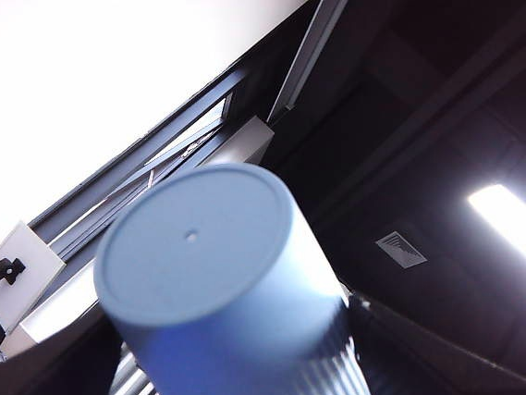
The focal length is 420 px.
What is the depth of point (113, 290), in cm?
10.4
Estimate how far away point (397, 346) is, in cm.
10.0
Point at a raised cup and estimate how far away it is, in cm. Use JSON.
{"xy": [213, 306], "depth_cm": 9.3}
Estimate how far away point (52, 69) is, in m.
1.090
